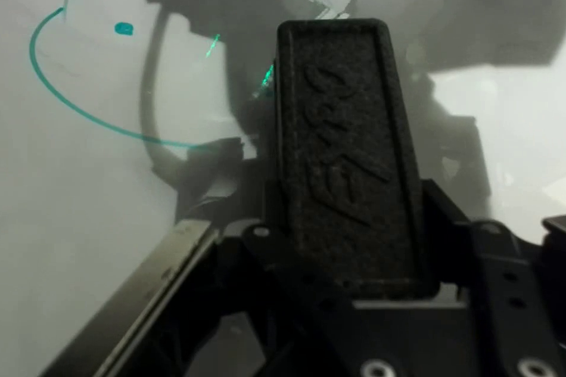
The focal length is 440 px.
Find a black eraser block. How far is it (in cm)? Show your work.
Pixel: (348, 170)
Endpoints: (278, 170), (413, 150)
Size in the image = √((413 - 278)² + (170 - 150)²) = 136 px
Physical size ≈ 4.8 cm
Depth = focal length · physical size / size in the image = 440 · 4.8 / 136 = 15.5 cm
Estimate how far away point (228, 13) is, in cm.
25.3
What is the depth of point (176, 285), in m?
0.10
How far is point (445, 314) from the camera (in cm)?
9.3
